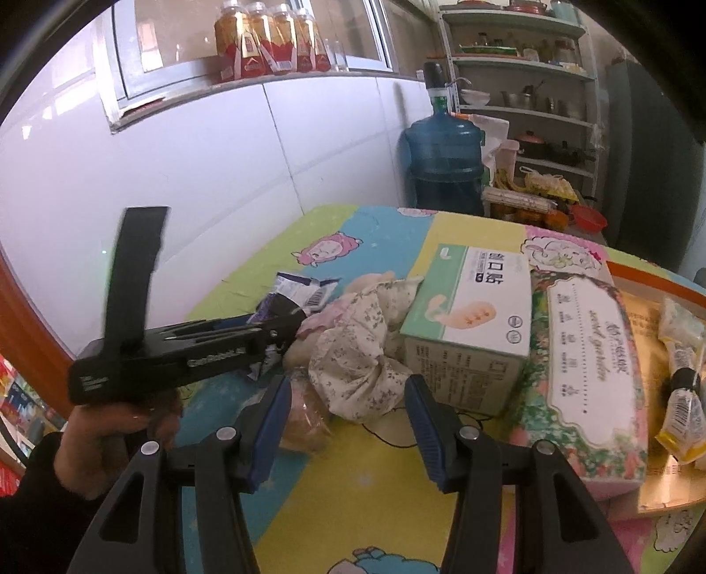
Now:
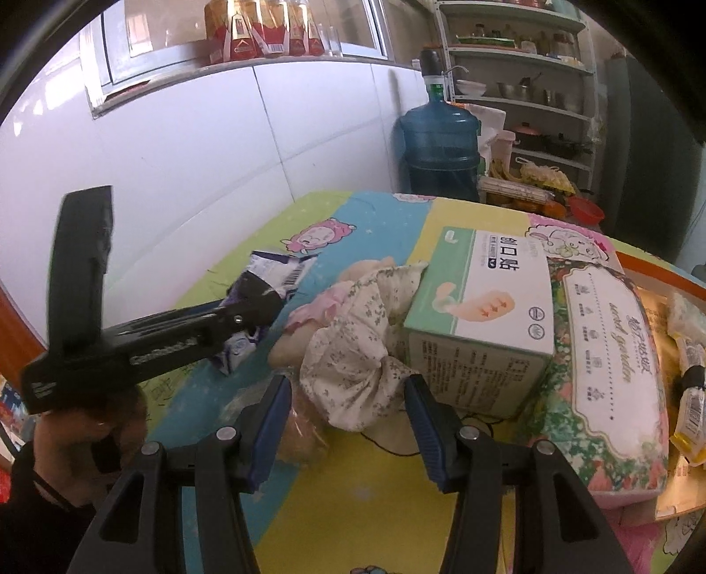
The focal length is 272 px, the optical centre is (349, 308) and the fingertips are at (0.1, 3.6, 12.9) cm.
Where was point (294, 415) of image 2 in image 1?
[303, 408]
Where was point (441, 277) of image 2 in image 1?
[434, 290]
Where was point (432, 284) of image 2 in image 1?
[426, 296]
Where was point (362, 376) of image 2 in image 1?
[361, 372]
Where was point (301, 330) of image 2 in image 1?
[312, 336]
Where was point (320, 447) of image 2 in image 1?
[326, 436]
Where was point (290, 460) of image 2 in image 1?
[300, 449]
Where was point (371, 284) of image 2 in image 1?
[371, 294]
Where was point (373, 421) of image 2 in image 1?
[368, 412]
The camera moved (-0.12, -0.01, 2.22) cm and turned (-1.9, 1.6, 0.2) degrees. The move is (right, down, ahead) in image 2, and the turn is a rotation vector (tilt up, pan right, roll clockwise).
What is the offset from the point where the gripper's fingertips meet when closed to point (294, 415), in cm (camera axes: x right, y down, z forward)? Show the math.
Same point in image 1: (303, 408)
Lens distortion: small
Without the rotation = (303, 408) rotated by (1.9, -1.6, -0.2) degrees = (296, 399)
Disparity in y = 399 − 415 = -16 px
Pixels from centre = 399 − 308 = 91 px
Depth = (focal length × move down − pixels from centre × move ahead) / disparity = (272 × (-0.01) − 91 × 2.22) / (-16) = (-2.72 − 202.02) / (-16) = -204.74 / (-16) = 12.8 cm
Right of the camera ≈ -2.8 cm
Down from the camera ≈ 5.4 cm
Offset = (right, down, depth) − fingertips = (-2.8, 5.4, 12.8) − (0.1, 3.6, 12.9) = (-2.9, 1.8, -0.1) cm
Between the fingers? maybe
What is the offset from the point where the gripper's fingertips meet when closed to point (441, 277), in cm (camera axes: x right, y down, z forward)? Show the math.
Same point in image 1: (434, 290)
Lens distortion: small
Without the rotation = (434, 290) rotated by (1.9, -1.6, -0.2) degrees = (426, 281)
Disparity in x = 426 − 441 = -15 px
Pixels from centre = 426 − 349 = 77 px
Depth = (focal length × move right − pixels from centre × move ahead) / disparity = (272 × (-0.12) − 77 × 2.22) / (-15) = (-32.64 − 170.94) / (-15) = -203.58 / (-15) = 13.6 cm
Right of the camera ≈ 4.8 cm
Down from the camera ≈ -1.6 cm
Offset = (right, down, depth) − fingertips = (4.8, -1.6, 13.6) − (0.1, 3.6, 12.9) = (4.7, -5.2, 0.7) cm
Between the fingers? no
